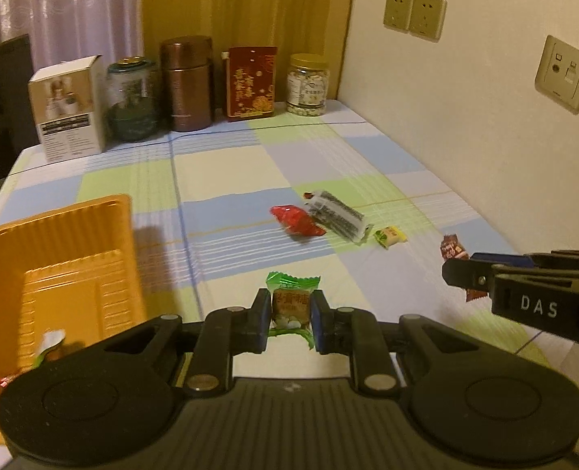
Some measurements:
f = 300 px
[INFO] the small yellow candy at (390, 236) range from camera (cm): 38
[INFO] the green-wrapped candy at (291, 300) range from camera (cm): 15
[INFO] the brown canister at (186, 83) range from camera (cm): 52
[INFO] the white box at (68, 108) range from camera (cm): 41
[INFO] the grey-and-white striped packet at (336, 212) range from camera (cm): 38
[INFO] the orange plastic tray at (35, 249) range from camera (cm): 28
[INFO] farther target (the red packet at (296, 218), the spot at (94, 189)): spot at (94, 189)
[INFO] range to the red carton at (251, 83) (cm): 58
